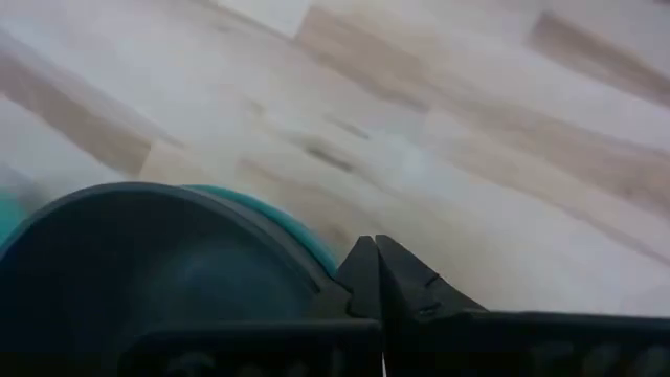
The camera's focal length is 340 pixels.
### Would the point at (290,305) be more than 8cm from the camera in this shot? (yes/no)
Yes

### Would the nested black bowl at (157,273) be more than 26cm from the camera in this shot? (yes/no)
No

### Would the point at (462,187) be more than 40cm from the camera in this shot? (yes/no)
No

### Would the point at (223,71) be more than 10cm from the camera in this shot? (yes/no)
Yes

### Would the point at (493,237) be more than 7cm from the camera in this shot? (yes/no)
Yes

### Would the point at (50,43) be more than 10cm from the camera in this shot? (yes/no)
Yes

